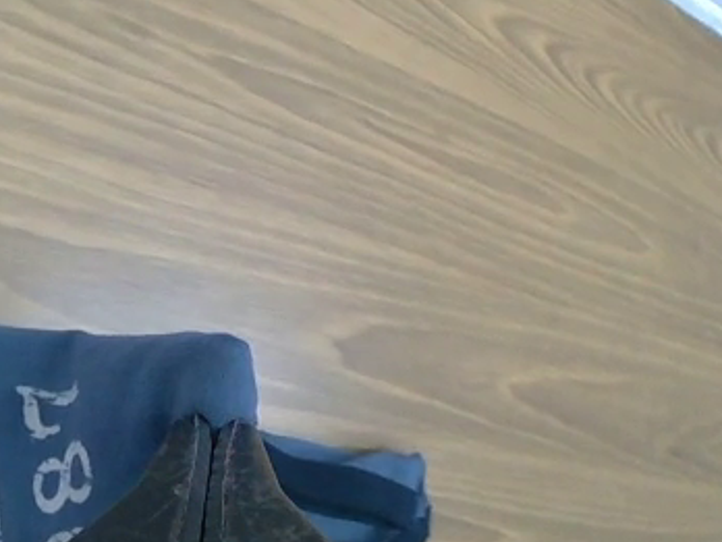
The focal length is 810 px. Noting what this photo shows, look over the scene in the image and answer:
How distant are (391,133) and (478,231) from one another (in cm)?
6.6

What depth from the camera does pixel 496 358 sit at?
40.4 cm

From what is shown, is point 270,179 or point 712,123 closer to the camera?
point 270,179

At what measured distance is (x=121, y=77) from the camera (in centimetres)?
29.6

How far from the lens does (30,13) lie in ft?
0.908

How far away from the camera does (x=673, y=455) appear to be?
485 mm

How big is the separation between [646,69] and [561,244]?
11.9 centimetres

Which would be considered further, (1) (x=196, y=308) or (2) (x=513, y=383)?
(2) (x=513, y=383)

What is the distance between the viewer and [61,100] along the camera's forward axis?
0.282m

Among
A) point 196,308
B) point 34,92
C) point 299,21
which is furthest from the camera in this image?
point 299,21

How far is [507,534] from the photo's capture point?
40.4 cm

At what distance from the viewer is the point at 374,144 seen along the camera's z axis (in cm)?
36.4

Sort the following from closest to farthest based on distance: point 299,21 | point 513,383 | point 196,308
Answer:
point 196,308 < point 299,21 < point 513,383

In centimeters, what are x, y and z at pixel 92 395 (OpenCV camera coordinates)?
(-6.0, 2.8, 17.3)

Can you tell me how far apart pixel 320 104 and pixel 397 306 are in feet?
0.307

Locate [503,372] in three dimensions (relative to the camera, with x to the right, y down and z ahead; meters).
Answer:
(0.068, 0.050, 0.406)

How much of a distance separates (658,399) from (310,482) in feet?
0.784

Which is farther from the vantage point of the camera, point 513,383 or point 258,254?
point 513,383

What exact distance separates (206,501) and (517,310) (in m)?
0.329

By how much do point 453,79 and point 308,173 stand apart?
94 millimetres

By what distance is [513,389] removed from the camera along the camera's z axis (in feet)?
1.344

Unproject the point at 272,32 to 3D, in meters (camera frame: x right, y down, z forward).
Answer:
(-0.036, -0.096, 0.336)

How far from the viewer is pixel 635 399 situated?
0.466 metres
